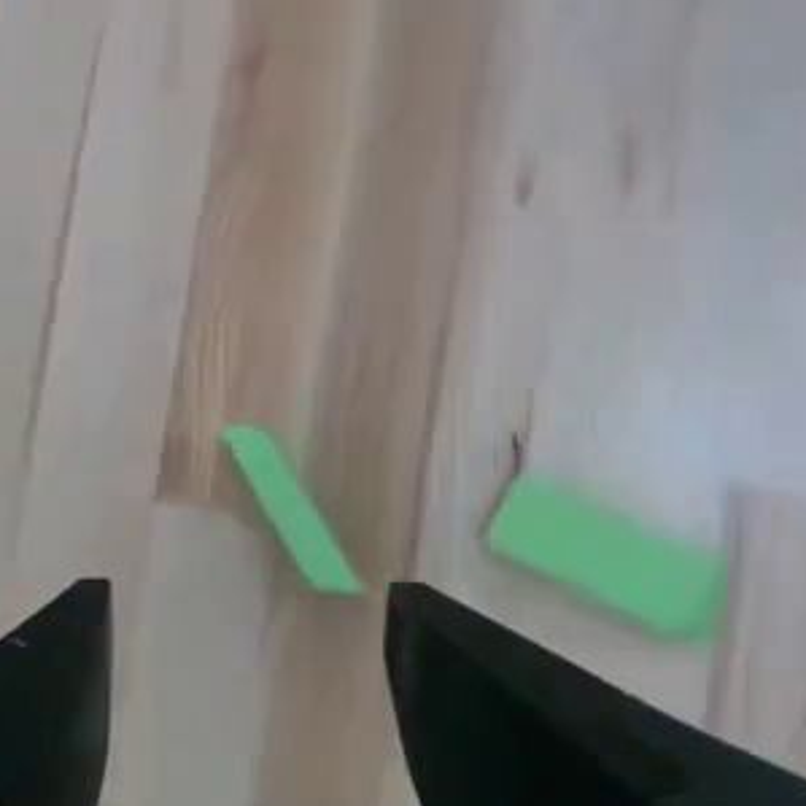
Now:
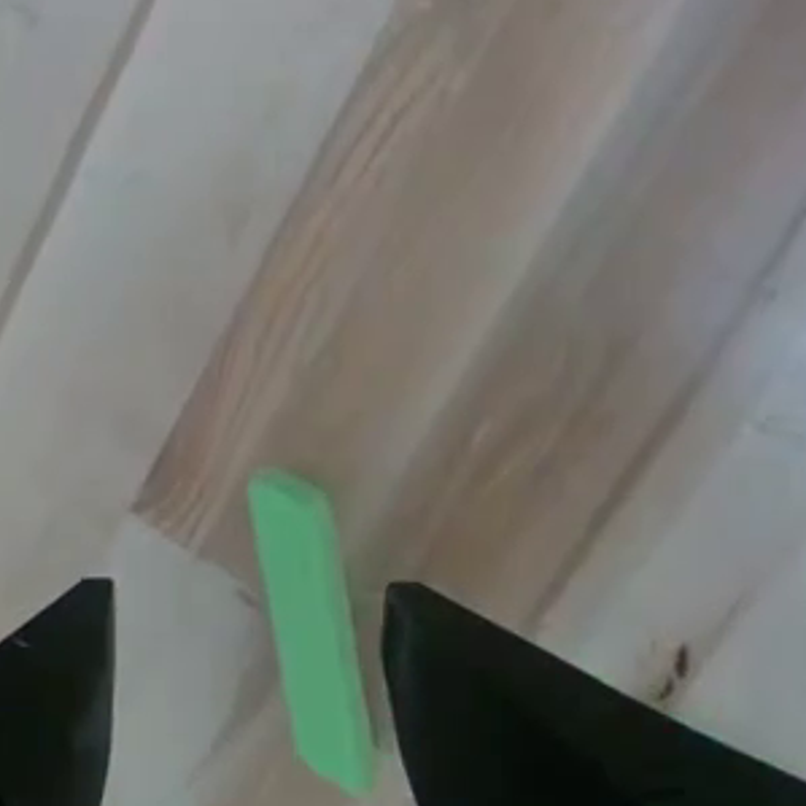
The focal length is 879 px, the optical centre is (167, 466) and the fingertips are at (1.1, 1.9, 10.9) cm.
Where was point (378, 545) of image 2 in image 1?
[315, 454]
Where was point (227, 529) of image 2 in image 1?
[221, 483]
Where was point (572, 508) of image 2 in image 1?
[417, 364]
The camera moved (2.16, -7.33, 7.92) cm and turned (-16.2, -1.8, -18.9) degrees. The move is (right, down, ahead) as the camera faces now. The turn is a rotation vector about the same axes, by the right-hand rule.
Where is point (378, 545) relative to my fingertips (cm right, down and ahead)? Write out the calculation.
In image 1: (315, 454)
Lens distortion: small
With the camera's turn undone = (315, 454) rotated by (16.2, 1.8, 18.9) degrees = (387, 258)
Disparity in y = 258 - 545 = -287 px
Pixels from centre = 258 - 466 = -208 px
Depth = (focal length × move down - pixels from centre × move ahead) / disparity = (879 × (-7.33) - (-208) × 7.92) / (-287) = (-6443.07 - (-1647.36)) / (-287) = -4795.71 / (-287) = 16.7 cm
Right of the camera = (x - centre x) × depth / focal length = (378 - 167) × 16.7 / 879 = 4.0 cm
Down from the camera = (y - centre y) × depth / focal length = (545 - 466) × 16.7 / 879 = 1.5 cm
From the fingertips = (right, down, depth) - fingertips = (4.0, 1.5, 16.7) - (1.1, 1.9, 10.9) = (2.9, -0.4, 5.8) cm
Would the fingertips close on that exact spot? no
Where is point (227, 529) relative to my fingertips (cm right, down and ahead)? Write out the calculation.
In image 1: (221, 483)
Lens distortion: small
With the camera's turn undone = (221, 483) rotated by (16.2, 1.8, 18.9) degrees = (284, 256)
Disparity in y = 256 - 529 = -273 px
Pixels from centre = 256 - 466 = -210 px
Depth = (focal length × move down - pixels from centre × move ahead) / disparity = (879 × (-7.33) - (-210) × 7.92) / (-273) = (-6443.07 - (-1663.2)) / (-273) = -4779.87 / (-273) = 17.5 cm
Right of the camera = (x - centre x) × depth / focal length = (227 - 167) × 17.5 / 879 = 1.2 cm
Down from the camera = (y - centre y) × depth / focal length = (529 - 466) × 17.5 / 879 = 1.3 cm
From the fingertips = (right, down, depth) - fingertips = (1.2, 1.3, 17.5) - (1.1, 1.9, 10.9) = (0.1, -0.6, 6.6) cm
Would the fingertips close on that exact spot? no
